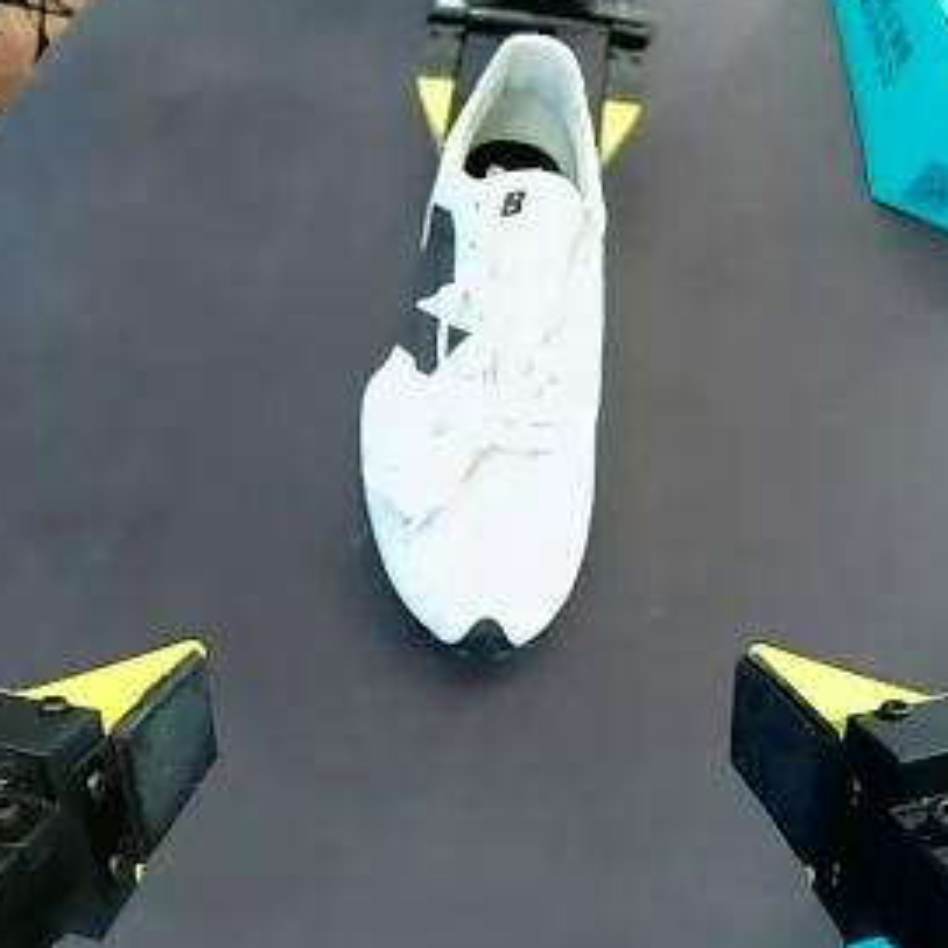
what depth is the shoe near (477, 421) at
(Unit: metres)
Depth: 0.296 m.
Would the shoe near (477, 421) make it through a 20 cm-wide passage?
yep
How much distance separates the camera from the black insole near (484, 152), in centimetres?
It's about 36.5 cm away.
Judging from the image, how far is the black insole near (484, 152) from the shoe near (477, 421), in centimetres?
Estimated: 15.2 cm.
